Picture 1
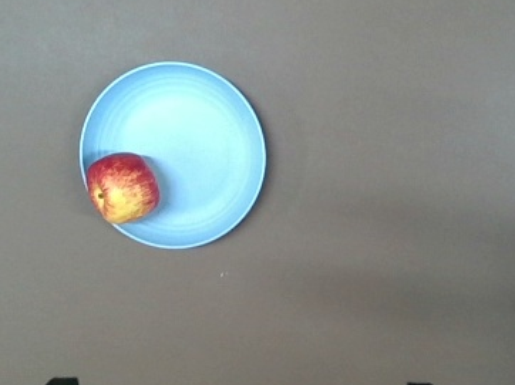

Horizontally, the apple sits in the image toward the left.
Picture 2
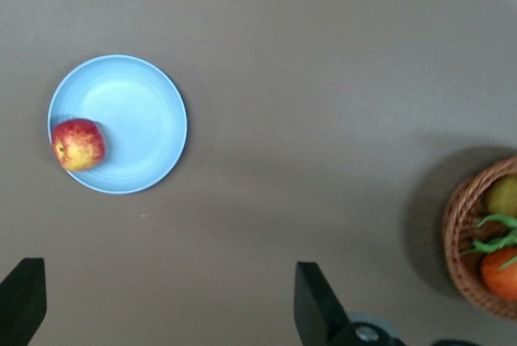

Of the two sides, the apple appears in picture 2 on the left.
